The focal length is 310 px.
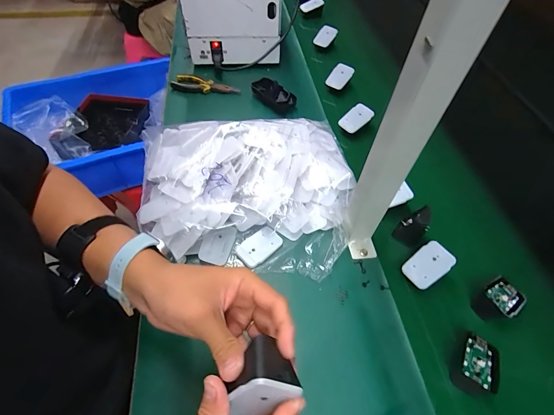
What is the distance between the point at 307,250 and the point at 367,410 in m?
0.215

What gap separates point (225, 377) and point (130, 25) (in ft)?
5.114

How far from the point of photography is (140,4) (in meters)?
1.231

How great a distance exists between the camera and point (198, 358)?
391mm

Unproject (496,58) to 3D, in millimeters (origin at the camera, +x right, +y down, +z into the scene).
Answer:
(876, -595, 1223)

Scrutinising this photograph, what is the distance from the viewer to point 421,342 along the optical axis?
1.357 ft

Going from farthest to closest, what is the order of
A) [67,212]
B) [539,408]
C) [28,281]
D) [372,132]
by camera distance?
[372,132]
[539,408]
[67,212]
[28,281]

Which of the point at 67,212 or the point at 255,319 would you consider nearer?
the point at 255,319

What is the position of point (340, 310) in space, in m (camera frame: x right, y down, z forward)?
(0.088, 0.142, 0.423)

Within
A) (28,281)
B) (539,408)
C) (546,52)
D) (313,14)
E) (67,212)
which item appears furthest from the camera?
(546,52)

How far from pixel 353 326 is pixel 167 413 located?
250 mm

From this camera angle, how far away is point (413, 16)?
4.040 ft

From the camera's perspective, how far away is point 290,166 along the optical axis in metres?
0.500

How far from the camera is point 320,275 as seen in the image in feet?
1.470

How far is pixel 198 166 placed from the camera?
0.486m

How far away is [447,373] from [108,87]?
3.632 ft

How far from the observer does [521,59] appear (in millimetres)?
1168

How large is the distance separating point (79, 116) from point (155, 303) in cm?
86.0

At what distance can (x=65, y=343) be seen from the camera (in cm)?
28.2

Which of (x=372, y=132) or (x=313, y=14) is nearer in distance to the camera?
(x=372, y=132)

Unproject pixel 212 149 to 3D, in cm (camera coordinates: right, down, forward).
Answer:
(-10.6, -9.5, 50.2)

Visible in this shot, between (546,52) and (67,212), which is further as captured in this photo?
(546,52)

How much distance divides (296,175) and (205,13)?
0.452 m
